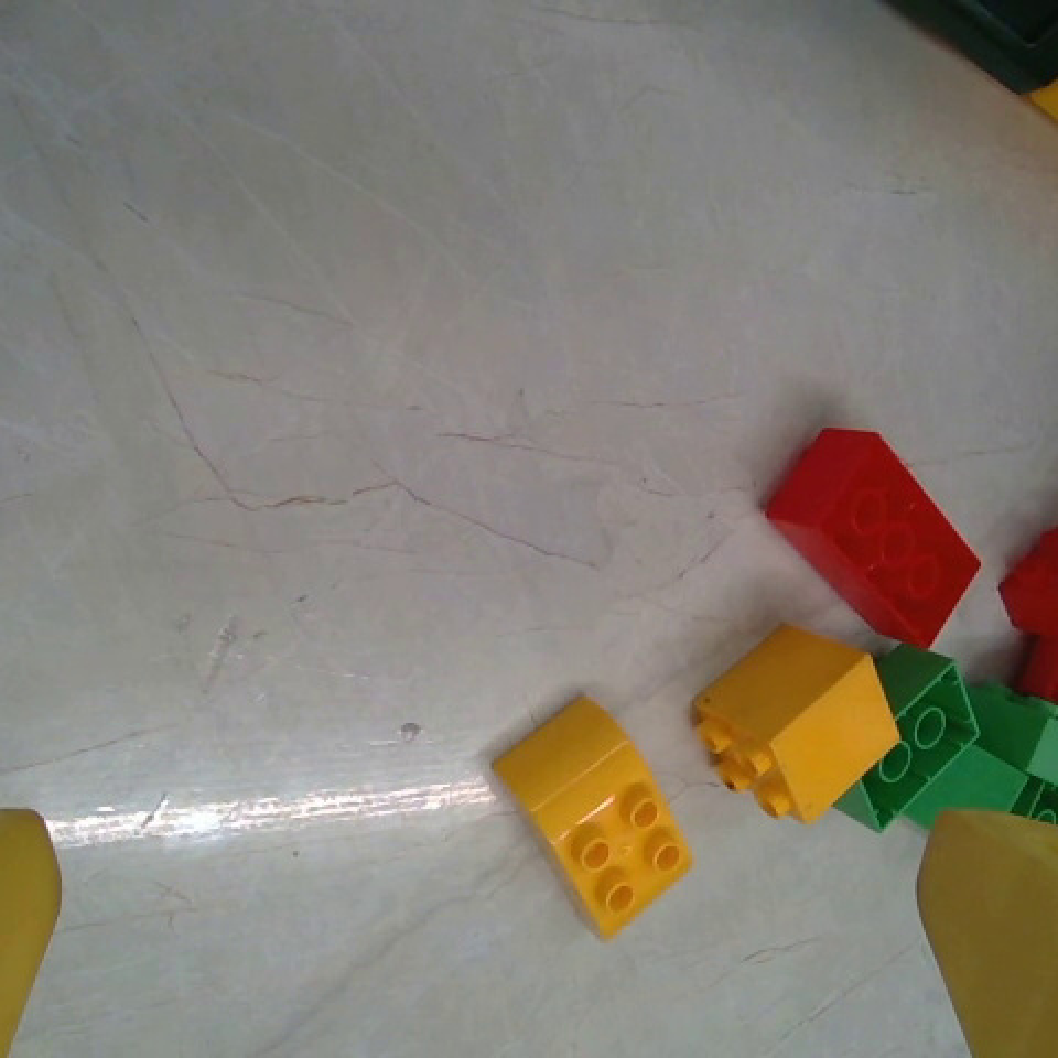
(1) How broad is the red brick (centimeters)? Tell me briefly.
Solution: The red brick measures 3.6 cm across.
(2) From the camera, how far is the red brick (centimeters)? Tell me briefly.
Solution: The z-distance from the camera to the red brick is 23.6 cm.
